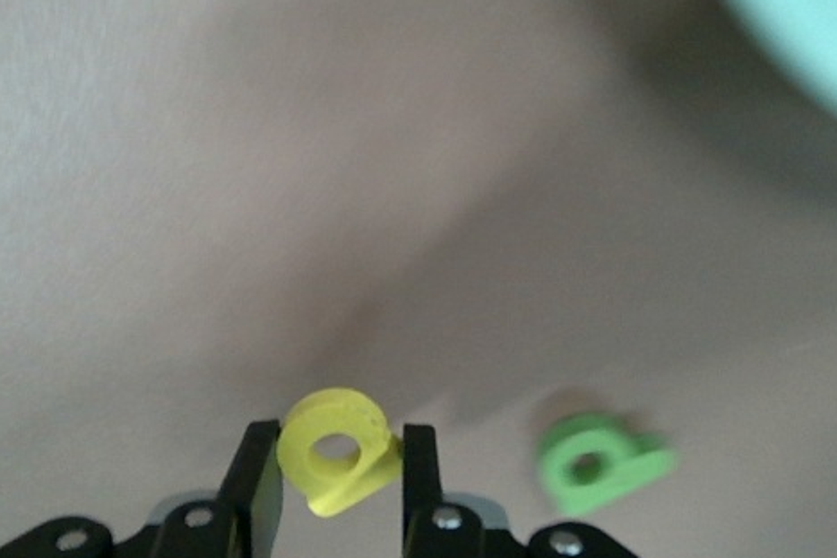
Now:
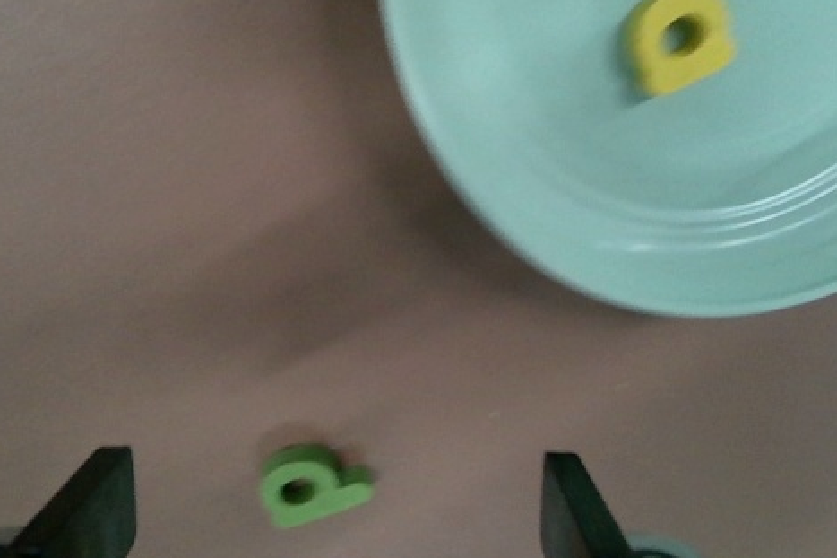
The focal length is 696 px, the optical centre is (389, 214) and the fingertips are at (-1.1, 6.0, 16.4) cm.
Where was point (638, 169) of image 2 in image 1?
out of view
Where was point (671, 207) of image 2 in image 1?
out of view
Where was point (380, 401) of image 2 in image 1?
[670, 341]
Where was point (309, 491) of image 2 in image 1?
[600, 467]
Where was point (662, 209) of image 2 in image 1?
out of view
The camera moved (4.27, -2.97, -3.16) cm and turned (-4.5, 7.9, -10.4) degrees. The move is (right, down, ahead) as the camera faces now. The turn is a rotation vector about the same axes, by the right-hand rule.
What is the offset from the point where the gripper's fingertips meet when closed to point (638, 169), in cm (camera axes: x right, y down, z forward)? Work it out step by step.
Same point in image 1: out of view, so can't triangulate
Depth by eye: about 19.1 cm
Right of the camera = (x - centre x) * depth / focal length = (638 - 389) * 19.1 / 696 = 6.8 cm
Down from the camera = (y - centre y) * depth / focal length = (169 - 214) * 19.1 / 696 = -1.2 cm
Offset = (right, down, depth) - fingertips = (6.8, -1.2, 19.1) - (-1.1, 6.0, 16.4) = (7.9, -7.2, 2.7) cm
Between the fingers? no
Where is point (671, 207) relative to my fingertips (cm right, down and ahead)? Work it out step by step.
Same point in image 1: out of view, so can't triangulate
Depth by eye: about 19.5 cm
Right of the camera = (x - centre x) * depth / focal length = (671 - 389) * 19.5 / 696 = 7.9 cm
Down from the camera = (y - centre y) * depth / focal length = (207 - 214) * 19.5 / 696 = -0.2 cm
Offset = (right, down, depth) - fingertips = (7.9, -0.2, 19.5) - (-1.1, 6.0, 16.4) = (9.0, -6.2, 3.1) cm
Between the fingers? no
